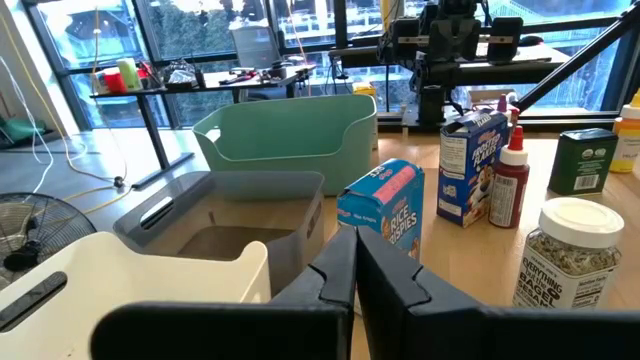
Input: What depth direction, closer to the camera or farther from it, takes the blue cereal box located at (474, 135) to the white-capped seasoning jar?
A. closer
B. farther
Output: A.
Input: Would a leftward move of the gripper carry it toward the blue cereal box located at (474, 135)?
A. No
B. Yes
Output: A.
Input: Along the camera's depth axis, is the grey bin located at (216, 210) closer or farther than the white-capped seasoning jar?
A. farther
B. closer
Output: A.
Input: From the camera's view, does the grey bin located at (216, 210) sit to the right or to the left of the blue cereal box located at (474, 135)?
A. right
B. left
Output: B.
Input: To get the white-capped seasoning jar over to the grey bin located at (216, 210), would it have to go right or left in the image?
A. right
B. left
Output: B.
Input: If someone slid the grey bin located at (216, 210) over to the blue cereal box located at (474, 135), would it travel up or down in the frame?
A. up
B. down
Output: A.
